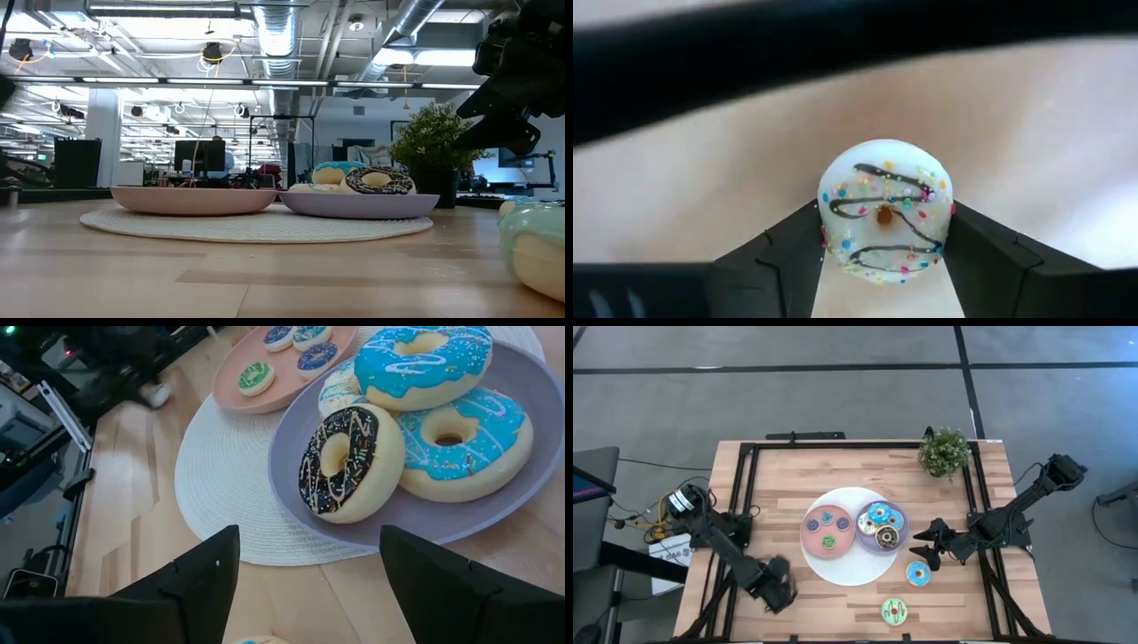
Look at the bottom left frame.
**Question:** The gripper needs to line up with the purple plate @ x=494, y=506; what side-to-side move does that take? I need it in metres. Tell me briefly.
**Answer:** Around 0.104 m to the right.

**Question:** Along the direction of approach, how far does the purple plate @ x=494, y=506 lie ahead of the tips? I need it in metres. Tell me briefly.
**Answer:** Around 0.045 m forward.

